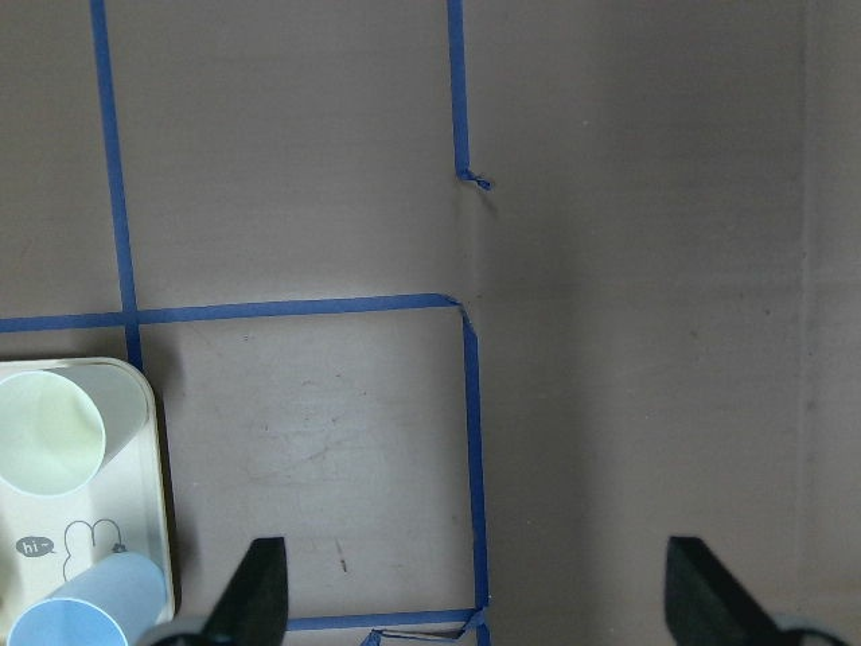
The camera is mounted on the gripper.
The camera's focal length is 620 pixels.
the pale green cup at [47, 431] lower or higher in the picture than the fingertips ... Higher
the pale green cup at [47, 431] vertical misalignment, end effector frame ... Down by 4.7 centimetres
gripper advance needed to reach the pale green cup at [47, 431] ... 26.8 centimetres
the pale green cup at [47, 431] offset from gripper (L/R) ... Left by 28.4 centimetres
